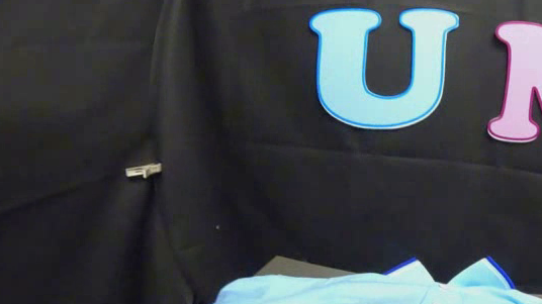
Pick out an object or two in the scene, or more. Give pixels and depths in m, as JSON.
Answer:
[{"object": "small clip", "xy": [143, 170], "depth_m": 0.880}, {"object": "black cloth wall", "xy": [224, 143], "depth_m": 0.882}]

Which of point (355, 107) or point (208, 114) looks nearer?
point (355, 107)

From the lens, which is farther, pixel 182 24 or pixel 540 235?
pixel 182 24

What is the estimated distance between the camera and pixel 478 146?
59.0cm

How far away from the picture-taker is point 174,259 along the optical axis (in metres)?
0.952

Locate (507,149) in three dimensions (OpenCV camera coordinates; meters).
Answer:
(0.480, -0.015, 0.560)

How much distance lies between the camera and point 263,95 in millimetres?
800

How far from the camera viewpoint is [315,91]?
0.735 meters

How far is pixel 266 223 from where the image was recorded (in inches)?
34.55

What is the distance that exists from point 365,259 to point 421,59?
1.839ft

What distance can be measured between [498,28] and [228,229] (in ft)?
2.955

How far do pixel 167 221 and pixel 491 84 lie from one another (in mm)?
931

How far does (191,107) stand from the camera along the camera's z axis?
89.9cm

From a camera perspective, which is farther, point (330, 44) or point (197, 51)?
point (197, 51)

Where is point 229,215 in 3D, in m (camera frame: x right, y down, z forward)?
(-0.127, 0.196, 0.931)

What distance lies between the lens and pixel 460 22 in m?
0.567

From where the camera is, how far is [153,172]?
2.945 ft

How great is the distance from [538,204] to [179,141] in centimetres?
92.2
